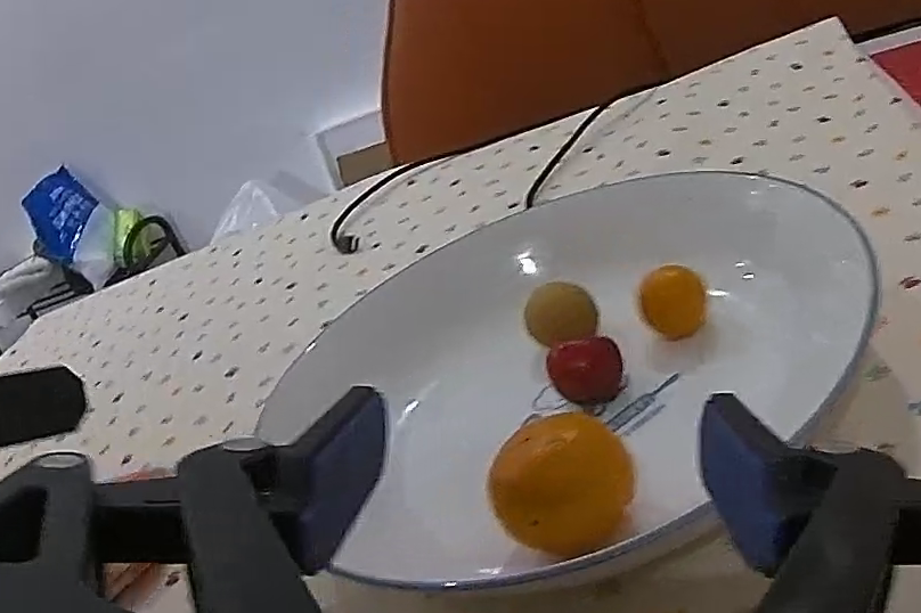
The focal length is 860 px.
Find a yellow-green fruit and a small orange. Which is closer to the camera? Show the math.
Yellow-green fruit: at (561, 312), depth: about 30.7 cm
Small orange: at (561, 482), depth: about 20.7 cm
Depths: 20.7 < 30.7
Closer: small orange
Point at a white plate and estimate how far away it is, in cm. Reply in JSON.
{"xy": [441, 337], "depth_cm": 33.3}
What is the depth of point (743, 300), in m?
0.289
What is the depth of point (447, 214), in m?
0.500
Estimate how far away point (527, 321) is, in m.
0.312
